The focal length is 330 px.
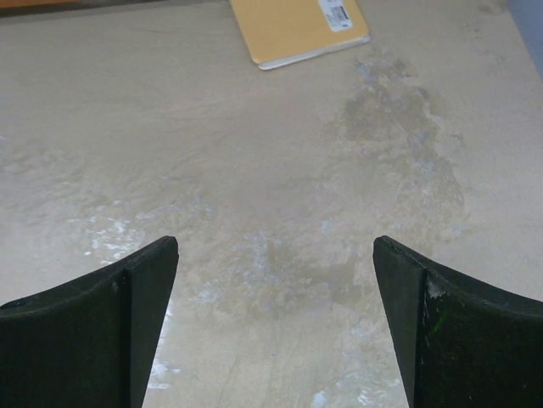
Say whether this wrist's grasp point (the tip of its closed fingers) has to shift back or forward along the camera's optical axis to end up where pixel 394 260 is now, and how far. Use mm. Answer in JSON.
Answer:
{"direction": "back", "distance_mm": 23}

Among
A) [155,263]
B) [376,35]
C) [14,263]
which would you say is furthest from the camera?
[376,35]

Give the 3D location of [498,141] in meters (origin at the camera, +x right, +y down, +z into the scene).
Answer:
(0.181, -0.055, 0.270)

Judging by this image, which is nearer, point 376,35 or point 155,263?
point 155,263

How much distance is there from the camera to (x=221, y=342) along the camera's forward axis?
22.1cm

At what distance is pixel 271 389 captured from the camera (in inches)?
8.44

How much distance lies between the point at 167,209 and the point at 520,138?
289 mm

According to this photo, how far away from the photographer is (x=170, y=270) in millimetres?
141

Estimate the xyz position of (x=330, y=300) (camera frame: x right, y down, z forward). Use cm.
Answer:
(3.7, 6.4, 23.1)

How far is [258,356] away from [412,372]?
132 millimetres

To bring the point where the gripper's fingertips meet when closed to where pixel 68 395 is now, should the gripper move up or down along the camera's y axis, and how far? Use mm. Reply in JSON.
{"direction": "down", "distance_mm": 27}

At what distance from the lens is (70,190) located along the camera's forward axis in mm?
247

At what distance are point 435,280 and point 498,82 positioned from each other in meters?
0.27

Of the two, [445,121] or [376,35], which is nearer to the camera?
[445,121]

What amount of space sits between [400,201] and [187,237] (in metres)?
0.16

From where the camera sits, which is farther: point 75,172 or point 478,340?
point 75,172

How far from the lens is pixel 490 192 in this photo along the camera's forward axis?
0.26m

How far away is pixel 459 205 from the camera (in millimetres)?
254

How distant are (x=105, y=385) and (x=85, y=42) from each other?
11.71 inches

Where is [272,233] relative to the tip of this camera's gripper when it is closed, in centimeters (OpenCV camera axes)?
(-0.2, 0.2, 9.3)

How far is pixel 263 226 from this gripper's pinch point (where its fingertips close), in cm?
9.5

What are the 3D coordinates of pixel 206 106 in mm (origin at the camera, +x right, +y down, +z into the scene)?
(-57, -82, 270)

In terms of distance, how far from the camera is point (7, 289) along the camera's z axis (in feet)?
0.74

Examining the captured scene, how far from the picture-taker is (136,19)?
292 millimetres

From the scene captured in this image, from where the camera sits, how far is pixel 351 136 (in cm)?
26.7

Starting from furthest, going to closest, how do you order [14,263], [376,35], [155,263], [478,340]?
[376,35] → [14,263] → [155,263] → [478,340]

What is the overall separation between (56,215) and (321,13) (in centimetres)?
27.0
